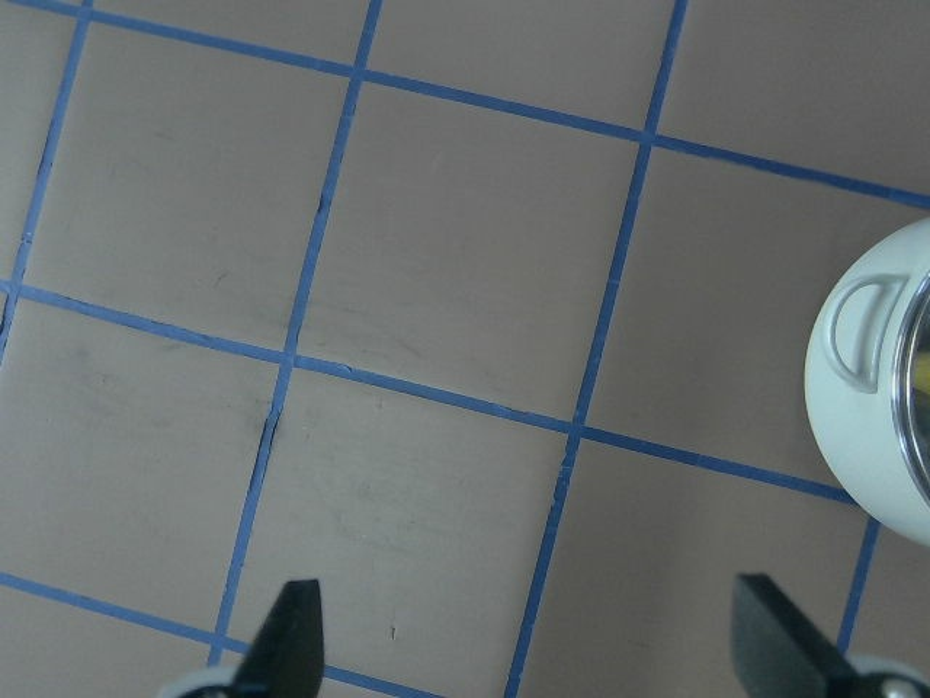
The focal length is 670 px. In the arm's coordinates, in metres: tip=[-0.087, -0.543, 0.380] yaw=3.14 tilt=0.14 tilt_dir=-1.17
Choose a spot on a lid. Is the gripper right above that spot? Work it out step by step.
Lid: at (903, 393)
Spot straight below the gripper: (511, 434)
Error right in the image ≈ 0.230 m
Error up in the image ≈ 0.036 m
Image right, in the arm's axes = (cos(yaw), sin(yaw)) = (cos(3.14), sin(3.14)) = (-1.000, 0.002)
Image up, in the arm's axes = (-sin(yaw), cos(yaw)) = (-0.002, -1.000)
Move = error right × image right + error up × image up = 0.230 × (-1.000, 0.002) + 0.036 × (-0.002, -1.000) = (-0.230, -0.036) m
Target = tip + move = (-0.087, -0.543) + (-0.230, -0.036) = (-0.317, -0.579) m
Distance to move = √((-0.230)² + (-0.036)²) = 0.233 m
Lined up (within 0.02 m)? 0.233 ≥ 0.02, so no
